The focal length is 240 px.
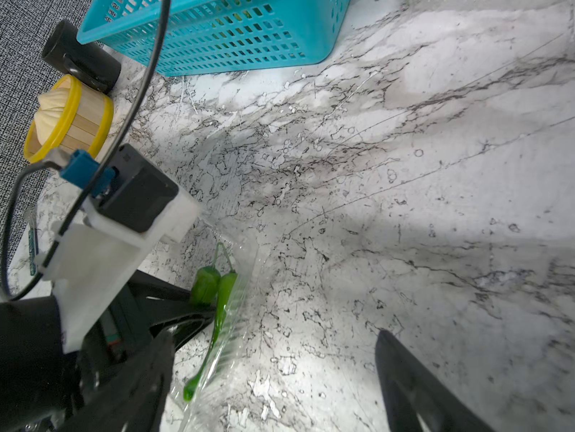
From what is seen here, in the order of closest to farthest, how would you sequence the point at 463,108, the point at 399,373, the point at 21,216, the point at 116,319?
the point at 399,373, the point at 116,319, the point at 463,108, the point at 21,216

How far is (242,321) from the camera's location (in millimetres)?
200

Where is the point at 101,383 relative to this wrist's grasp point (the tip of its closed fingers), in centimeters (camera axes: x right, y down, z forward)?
(-8.7, 2.9, 2.0)

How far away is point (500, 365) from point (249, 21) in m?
0.267

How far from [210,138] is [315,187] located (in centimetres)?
15.4

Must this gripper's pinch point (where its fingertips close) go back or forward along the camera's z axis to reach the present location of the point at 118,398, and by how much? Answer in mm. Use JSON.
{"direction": "back", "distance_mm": 36}

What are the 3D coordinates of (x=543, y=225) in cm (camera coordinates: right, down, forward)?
(13.7, 0.4, 13.8)

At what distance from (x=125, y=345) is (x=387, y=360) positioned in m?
0.139

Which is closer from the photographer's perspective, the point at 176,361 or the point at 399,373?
the point at 399,373

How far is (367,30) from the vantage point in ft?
0.729

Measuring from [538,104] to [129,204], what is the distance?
0.240 m

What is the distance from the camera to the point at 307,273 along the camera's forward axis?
0.187 metres

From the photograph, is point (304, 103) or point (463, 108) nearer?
point (463, 108)

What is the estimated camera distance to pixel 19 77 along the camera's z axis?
488 mm

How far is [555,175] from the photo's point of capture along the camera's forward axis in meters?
0.141

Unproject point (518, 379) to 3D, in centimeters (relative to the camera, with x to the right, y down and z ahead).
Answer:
(11.2, 7.4, 12.7)

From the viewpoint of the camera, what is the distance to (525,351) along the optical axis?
128 millimetres

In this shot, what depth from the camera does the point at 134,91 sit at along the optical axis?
421mm

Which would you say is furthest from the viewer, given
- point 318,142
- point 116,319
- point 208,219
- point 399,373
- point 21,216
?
point 21,216

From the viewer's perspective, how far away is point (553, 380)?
0.122 m

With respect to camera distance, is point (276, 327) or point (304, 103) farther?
point (304, 103)

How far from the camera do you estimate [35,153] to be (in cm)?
39.4

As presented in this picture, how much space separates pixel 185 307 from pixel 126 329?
0.047m

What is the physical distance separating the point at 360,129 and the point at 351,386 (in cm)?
17.1

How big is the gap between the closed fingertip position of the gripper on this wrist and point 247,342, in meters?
0.111

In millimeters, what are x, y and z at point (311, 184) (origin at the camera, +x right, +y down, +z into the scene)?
(20, -26, 207)

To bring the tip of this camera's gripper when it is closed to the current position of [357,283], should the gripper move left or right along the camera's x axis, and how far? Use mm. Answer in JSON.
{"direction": "right", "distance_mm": 52}
